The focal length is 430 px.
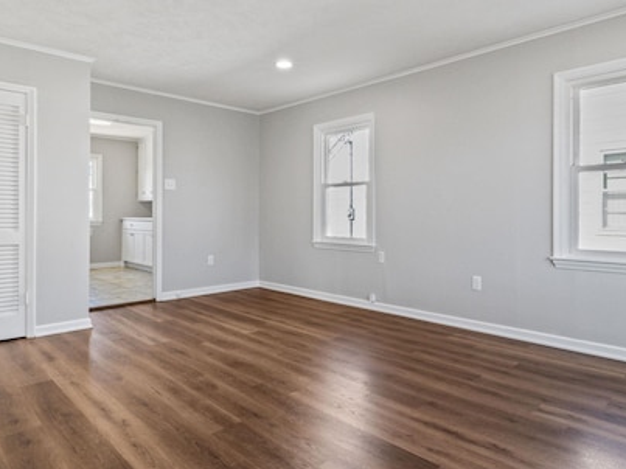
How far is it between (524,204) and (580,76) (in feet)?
3.55

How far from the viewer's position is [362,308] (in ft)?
16.6

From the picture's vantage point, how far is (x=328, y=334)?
3.97 m

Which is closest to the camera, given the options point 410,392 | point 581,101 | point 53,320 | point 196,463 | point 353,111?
point 196,463

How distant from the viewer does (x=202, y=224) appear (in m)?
5.90

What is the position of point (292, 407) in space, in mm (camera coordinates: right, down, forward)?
(-113, 999, 2483)

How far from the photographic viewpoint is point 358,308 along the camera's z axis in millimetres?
5081

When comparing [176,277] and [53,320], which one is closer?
[53,320]

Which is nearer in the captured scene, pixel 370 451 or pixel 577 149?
pixel 370 451

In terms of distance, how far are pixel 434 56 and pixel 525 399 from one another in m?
3.13

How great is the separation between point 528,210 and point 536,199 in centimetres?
11

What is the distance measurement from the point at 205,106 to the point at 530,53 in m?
4.02

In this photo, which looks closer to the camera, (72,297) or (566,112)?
(566,112)

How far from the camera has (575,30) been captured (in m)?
3.36

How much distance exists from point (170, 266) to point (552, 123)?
179 inches

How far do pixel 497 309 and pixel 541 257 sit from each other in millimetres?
616

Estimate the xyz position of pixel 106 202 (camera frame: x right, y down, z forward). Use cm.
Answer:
(-420, -65, 884)

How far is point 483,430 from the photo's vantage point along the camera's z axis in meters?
2.19

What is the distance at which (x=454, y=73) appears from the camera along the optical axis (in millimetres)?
4143

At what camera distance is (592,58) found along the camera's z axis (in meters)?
3.29

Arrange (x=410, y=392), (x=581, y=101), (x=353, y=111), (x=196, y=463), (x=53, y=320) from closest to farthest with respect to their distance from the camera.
(x=196, y=463)
(x=410, y=392)
(x=581, y=101)
(x=53, y=320)
(x=353, y=111)

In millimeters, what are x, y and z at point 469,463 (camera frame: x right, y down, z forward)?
(701, 1021, 1903)

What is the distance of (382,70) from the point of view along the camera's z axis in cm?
455
